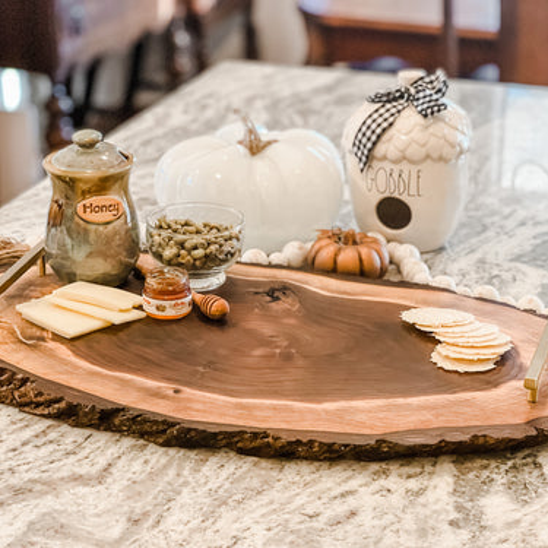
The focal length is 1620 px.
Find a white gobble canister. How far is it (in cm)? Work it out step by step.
Pixel: (408, 161)
Endpoints: (406, 241), (411, 70)
Span in pixels = sqrt((411 - 406)^2 + (241 - 70)^2) = 171 px
Real span: about 20.0 cm
Distance from the camera = focal length * real span / span in pixels = 1620 * 20.0 / 171 = 189.5 cm
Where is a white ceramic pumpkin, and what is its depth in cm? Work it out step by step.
Pixel: (259, 180)
Endpoints: (158, 164), (341, 193)
Span in pixels = sqrt((341 - 158)^2 + (193 - 164)^2) = 185 px
Real span: about 21.8 cm
Distance from the camera = focal length * real span / span in pixels = 1620 * 21.8 / 185 = 190.9 cm
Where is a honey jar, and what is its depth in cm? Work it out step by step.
Pixel: (91, 212)
Endpoints: (86, 130), (95, 282)
Span in pixels = sqrt((95 - 86)^2 + (282 - 130)^2) = 152 px
Real span: about 16.1 cm
Distance from the camera = focal length * real span / span in pixels = 1620 * 16.1 / 152 = 171.6 cm
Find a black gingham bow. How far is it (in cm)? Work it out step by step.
Pixel: (395, 105)
Endpoints: (352, 146), (446, 75)
Span in pixels = sqrt((446 - 352)^2 + (146 - 75)^2) = 118 px
Real span: about 13.7 cm
Distance from the camera = focal length * real span / span in pixels = 1620 * 13.7 / 118 = 188.1 cm
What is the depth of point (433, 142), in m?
1.86
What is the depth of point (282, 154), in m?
1.90
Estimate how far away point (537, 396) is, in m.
1.56
